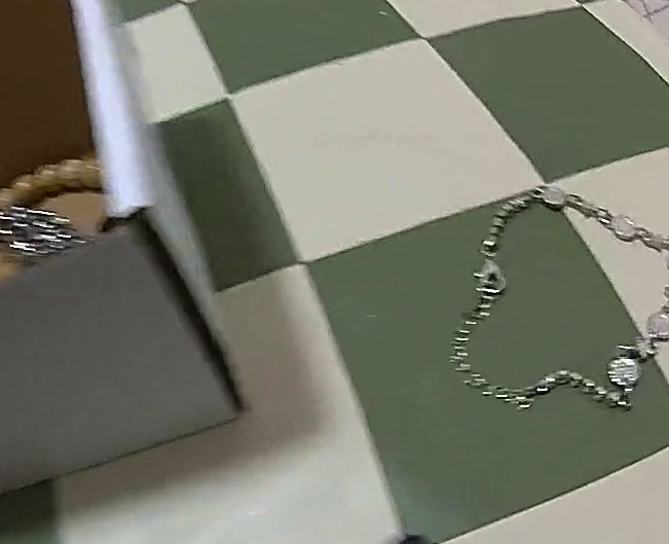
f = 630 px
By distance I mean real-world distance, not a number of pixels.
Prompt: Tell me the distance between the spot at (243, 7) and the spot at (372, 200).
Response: Approximately 119 millimeters.

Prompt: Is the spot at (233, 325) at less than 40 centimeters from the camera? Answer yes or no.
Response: Yes

